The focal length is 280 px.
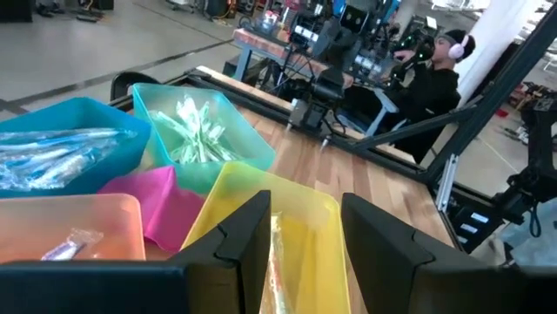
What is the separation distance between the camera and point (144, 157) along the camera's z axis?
1.539 feet

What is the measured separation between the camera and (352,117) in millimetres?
2229

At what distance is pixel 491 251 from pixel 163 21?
528.2cm

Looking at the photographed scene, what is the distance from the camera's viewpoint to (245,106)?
2.584 feet

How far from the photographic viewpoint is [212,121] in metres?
0.603

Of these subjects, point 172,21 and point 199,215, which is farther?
point 172,21

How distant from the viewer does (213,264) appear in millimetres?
56

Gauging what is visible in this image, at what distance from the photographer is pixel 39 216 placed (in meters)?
0.282

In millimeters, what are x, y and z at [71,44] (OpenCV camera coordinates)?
(-2102, -1155, 2811)

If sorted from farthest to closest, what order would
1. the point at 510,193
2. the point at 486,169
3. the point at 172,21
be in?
the point at 172,21 > the point at 486,169 > the point at 510,193

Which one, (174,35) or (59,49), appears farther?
(174,35)

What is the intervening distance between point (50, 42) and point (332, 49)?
3.349 m

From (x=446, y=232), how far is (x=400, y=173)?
21.2 centimetres

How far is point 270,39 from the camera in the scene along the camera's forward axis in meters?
1.790

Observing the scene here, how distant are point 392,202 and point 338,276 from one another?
360 millimetres

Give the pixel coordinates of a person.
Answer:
(436, 74)

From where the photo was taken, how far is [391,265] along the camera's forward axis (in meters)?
0.067

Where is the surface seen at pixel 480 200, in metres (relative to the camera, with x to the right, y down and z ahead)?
(0.569, 0.115, 0.792)
